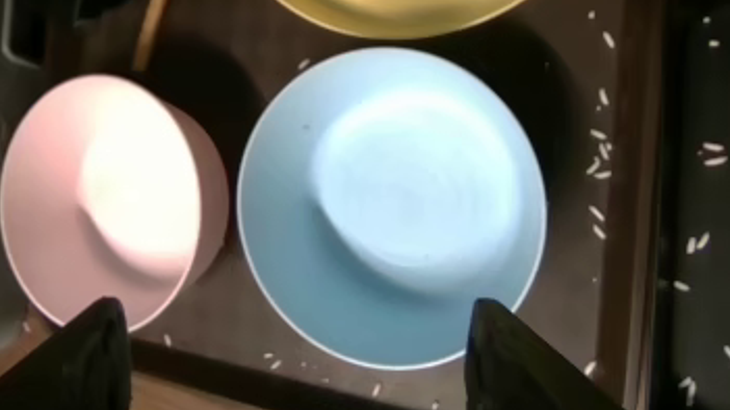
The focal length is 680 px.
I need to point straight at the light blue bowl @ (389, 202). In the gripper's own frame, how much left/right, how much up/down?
right 43 mm, down 88 mm
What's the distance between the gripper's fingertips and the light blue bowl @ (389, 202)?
205 mm
